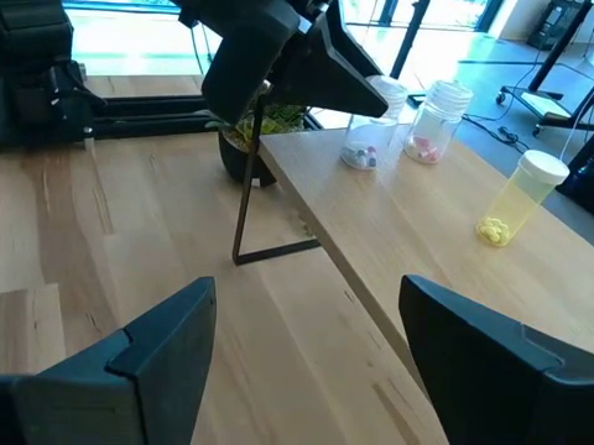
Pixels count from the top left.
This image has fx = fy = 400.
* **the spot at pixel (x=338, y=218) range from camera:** 0.259 metres
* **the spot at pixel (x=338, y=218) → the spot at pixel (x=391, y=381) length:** 0.170 metres
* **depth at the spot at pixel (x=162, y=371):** 0.066 metres
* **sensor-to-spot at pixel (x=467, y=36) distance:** 4.357 metres
